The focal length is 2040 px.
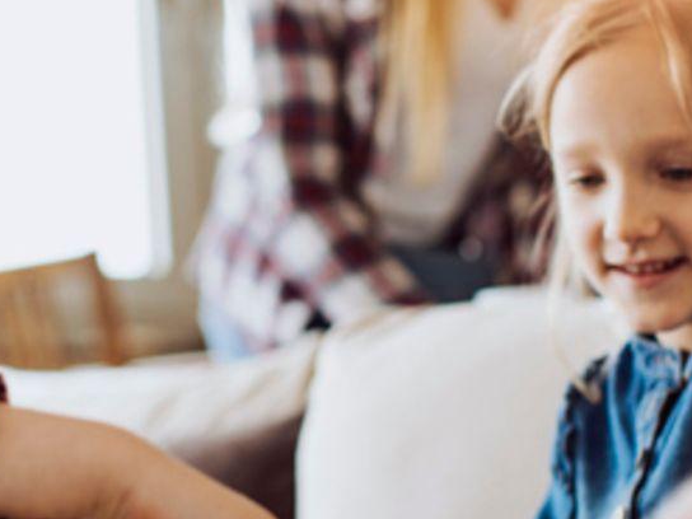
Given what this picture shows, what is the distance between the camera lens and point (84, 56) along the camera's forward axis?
15.7ft

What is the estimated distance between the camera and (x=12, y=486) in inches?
41.9

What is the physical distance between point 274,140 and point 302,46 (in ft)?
0.48

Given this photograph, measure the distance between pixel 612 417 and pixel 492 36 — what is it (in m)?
1.29

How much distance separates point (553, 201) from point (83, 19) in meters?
2.12

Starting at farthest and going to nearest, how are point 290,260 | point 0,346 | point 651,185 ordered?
point 0,346 → point 290,260 → point 651,185

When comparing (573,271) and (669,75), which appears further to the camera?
(573,271)

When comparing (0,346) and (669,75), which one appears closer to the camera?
(669,75)

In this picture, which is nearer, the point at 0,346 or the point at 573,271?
the point at 573,271

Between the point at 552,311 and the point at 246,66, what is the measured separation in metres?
2.63

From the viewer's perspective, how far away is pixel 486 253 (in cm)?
315

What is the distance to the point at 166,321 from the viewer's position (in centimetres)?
476

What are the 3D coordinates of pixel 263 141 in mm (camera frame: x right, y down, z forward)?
(-126, -179, 3130)

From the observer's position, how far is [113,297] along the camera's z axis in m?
4.23

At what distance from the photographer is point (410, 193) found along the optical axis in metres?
3.13

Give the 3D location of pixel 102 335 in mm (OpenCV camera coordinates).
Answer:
(-508, 158, 4247)

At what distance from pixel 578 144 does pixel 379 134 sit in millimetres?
1307

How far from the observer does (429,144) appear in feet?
10.0

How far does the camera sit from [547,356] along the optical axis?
2259 mm

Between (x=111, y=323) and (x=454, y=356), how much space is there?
193cm

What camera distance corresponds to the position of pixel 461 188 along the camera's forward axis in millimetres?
3115

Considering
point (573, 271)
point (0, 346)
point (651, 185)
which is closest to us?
point (651, 185)

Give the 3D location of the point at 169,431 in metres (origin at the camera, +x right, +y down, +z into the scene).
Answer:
(-0.23, 0.22, 2.61)
